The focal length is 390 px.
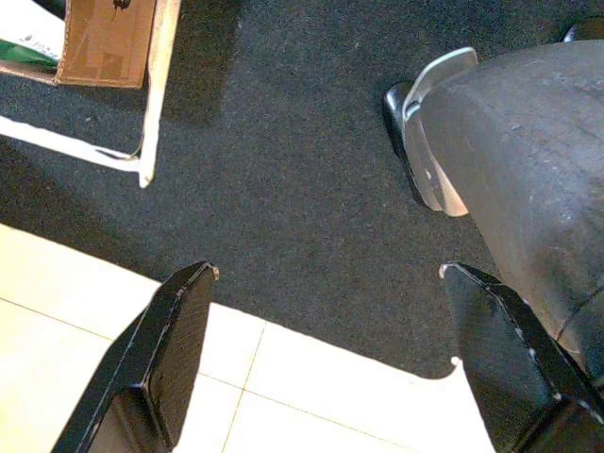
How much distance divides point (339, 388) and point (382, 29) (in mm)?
636

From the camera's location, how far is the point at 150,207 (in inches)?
26.25

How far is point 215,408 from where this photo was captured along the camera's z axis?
788 millimetres

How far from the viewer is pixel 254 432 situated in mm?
796

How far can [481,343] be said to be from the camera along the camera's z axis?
88 mm

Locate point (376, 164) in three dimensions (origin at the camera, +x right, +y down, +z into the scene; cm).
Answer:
(11.4, -9.6, 61.4)

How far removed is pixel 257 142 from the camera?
0.606m

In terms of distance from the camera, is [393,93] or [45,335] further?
[45,335]

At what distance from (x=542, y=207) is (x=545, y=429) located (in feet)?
0.179

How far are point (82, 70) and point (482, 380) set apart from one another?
0.525 m

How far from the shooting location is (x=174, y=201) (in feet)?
2.169

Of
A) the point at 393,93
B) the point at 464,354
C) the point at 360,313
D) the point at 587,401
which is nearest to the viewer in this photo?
the point at 587,401

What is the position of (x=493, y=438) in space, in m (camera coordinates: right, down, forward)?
(0.040, 0.046, 0.082)

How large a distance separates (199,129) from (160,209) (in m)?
0.162

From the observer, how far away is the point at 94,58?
1.539ft

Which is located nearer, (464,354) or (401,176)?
(464,354)

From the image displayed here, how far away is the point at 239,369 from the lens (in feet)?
2.447

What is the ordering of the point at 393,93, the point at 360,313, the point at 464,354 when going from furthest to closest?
the point at 360,313 → the point at 393,93 → the point at 464,354

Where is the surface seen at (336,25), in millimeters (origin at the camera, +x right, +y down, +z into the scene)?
(45, -284, 548)

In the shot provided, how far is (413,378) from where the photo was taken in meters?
0.748

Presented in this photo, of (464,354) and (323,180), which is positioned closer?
(464,354)

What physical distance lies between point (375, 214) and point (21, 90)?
61.2cm

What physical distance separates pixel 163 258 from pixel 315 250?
0.926 ft
